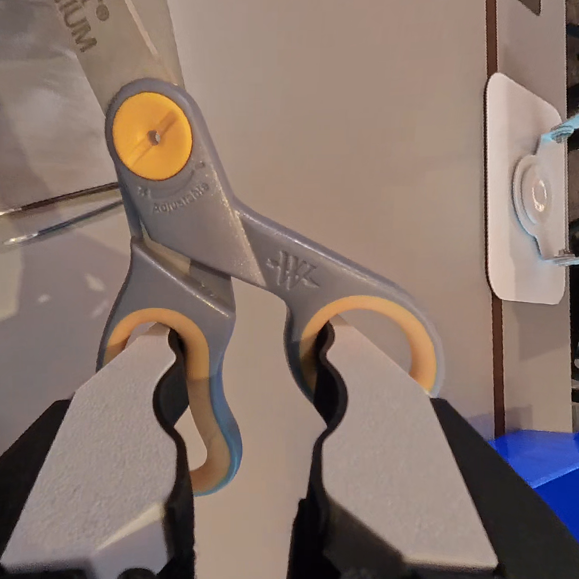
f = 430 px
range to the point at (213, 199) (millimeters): 101
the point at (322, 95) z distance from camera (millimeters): 335
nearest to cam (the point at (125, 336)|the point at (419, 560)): point at (419, 560)
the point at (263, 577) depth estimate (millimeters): 252
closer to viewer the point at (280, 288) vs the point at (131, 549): point at (131, 549)
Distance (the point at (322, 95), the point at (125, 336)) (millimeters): 275
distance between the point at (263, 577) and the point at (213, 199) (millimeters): 256
